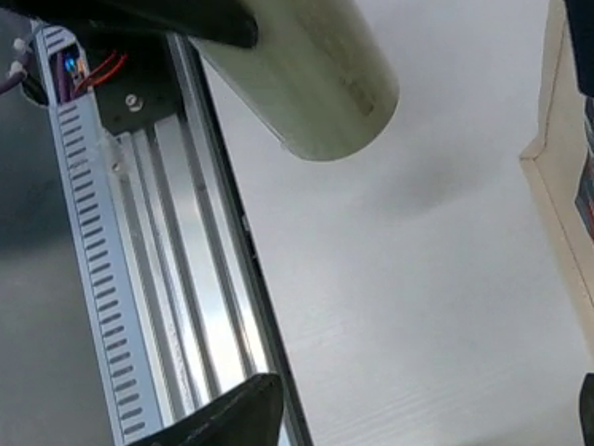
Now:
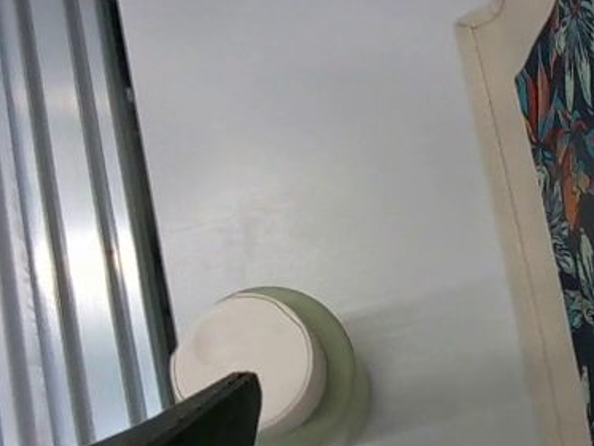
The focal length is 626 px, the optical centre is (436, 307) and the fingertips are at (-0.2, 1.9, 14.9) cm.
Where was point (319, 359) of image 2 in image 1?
out of view
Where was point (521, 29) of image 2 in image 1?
[568, 165]
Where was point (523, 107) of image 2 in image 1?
[586, 226]
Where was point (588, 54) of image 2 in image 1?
out of view
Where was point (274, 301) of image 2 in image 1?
out of view
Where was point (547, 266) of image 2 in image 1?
out of view
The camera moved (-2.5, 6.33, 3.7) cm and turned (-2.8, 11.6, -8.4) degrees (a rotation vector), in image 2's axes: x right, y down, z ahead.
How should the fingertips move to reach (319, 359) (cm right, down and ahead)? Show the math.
Match in image 1: out of view, so can't triangulate
Depth by eye ≈ 21.4 cm
Right of the camera = (x − centre x) × depth / focal length = (319 − 436) × 21.4 / 626 = -4.0 cm
Down from the camera = (y − centre y) × depth / focal length = (359 − 307) × 21.4 / 626 = 1.8 cm
From the fingertips = (right, down, depth) − fingertips = (-4.0, 1.8, 21.4) − (-0.2, 1.9, 14.9) = (-3.8, -0.1, 6.5) cm
Between the fingers? no
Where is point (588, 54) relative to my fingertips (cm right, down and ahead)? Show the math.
Match in image 1: out of view, so can't triangulate
Depth by eye ≈ 24.3 cm
Right of the camera = (x − centre x) × depth / focal length = (588 − 436) × 24.3 / 626 = 5.9 cm
Down from the camera = (y − centre y) × depth / focal length = (54 − 307) × 24.3 / 626 = -9.8 cm
From the fingertips = (right, down, depth) − fingertips = (5.9, -9.8, 24.3) − (-0.2, 1.9, 14.9) = (6.1, -11.7, 9.4) cm
Between the fingers? no
